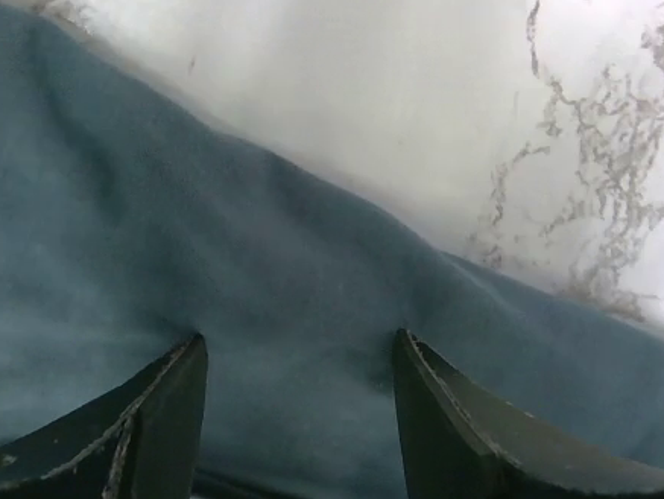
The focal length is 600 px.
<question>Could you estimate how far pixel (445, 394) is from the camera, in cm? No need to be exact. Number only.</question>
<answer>10</answer>
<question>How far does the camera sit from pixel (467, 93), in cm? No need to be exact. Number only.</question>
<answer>15</answer>
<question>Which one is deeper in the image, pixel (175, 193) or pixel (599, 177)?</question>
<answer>pixel (599, 177)</answer>
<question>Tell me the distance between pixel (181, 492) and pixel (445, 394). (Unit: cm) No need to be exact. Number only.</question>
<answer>6</answer>
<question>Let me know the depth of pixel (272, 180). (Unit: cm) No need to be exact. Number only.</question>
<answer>14</answer>
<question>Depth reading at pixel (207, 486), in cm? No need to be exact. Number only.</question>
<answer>16</answer>
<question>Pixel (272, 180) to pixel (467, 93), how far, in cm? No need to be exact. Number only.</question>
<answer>5</answer>
